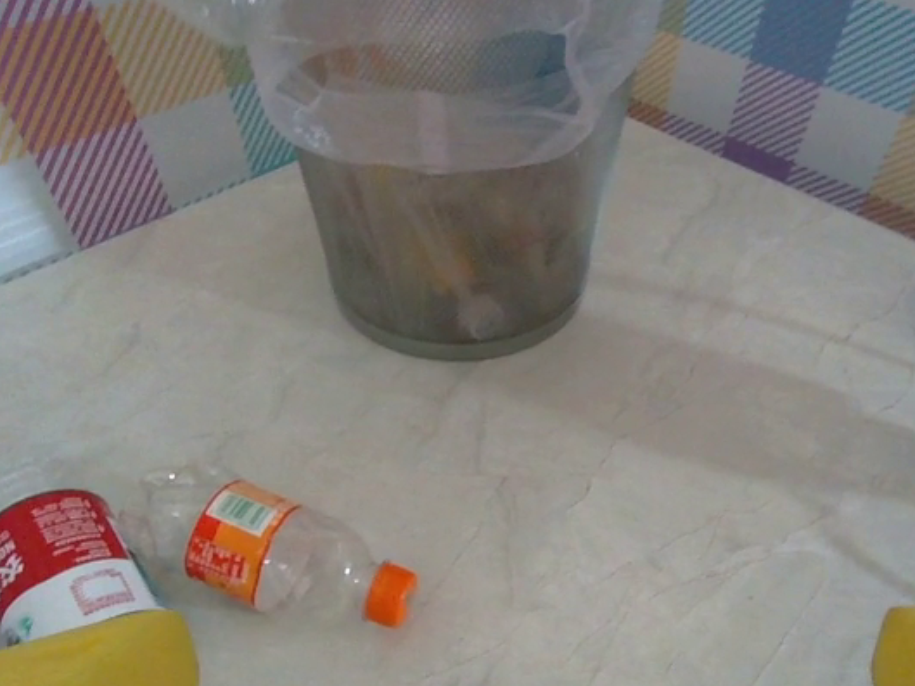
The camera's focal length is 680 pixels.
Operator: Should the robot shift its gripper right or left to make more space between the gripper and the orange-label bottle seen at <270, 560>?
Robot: right
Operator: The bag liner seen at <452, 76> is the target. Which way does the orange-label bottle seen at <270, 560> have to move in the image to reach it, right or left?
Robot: right
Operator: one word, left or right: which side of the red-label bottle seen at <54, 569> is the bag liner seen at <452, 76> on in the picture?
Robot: right
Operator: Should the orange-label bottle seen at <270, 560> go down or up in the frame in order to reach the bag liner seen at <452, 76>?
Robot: up
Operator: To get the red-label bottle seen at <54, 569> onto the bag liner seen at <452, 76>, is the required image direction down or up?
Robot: up
